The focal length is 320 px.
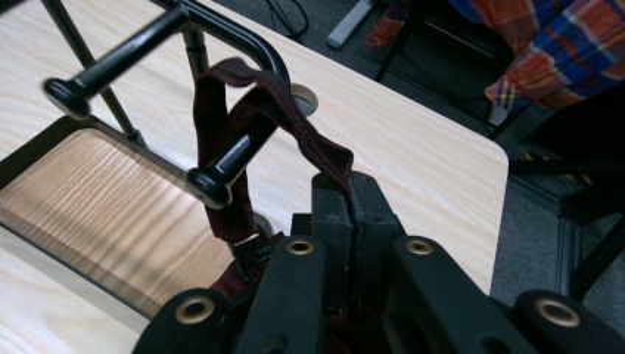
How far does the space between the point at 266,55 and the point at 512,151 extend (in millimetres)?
1464

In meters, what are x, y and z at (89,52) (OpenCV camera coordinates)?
(-0.132, -0.074, 0.189)

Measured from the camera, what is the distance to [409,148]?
1.161 feet

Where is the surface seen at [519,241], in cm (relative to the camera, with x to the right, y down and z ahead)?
(69.8, 21.7, 107.0)

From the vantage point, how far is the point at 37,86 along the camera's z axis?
0.994 feet

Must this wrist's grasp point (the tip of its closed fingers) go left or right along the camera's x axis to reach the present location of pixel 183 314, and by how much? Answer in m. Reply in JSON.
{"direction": "left", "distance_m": 0.032}

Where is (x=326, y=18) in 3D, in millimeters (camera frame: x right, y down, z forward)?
(66, -713, 1439)

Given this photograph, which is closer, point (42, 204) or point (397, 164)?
point (42, 204)

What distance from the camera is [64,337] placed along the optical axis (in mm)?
216

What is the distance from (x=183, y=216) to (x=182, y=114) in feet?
0.370

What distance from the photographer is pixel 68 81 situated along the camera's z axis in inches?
3.53

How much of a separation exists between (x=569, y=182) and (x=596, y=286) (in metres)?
0.408

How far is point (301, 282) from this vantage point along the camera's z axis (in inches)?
2.42

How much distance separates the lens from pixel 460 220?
1.053 feet

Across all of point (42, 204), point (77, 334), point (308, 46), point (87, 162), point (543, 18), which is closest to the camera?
point (77, 334)

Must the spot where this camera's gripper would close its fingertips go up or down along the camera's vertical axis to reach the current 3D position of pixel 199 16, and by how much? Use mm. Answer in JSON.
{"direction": "up", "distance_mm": 62}

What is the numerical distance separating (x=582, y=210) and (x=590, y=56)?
2.246ft

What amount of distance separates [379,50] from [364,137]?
1179 mm

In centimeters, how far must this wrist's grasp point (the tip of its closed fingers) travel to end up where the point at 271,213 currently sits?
18.2

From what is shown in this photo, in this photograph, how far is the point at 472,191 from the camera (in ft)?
1.123

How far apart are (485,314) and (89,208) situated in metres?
0.284

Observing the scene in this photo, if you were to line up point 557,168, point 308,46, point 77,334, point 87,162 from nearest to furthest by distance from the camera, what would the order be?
point 77,334, point 87,162, point 557,168, point 308,46

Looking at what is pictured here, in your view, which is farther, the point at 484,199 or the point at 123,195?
the point at 484,199

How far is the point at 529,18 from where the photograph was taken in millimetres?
734

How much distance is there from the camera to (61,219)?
9.54 inches

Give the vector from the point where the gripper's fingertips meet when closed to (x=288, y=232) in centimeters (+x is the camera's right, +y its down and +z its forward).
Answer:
(-3.0, 4.2, 16.9)

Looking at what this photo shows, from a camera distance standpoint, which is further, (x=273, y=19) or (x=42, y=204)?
(x=273, y=19)
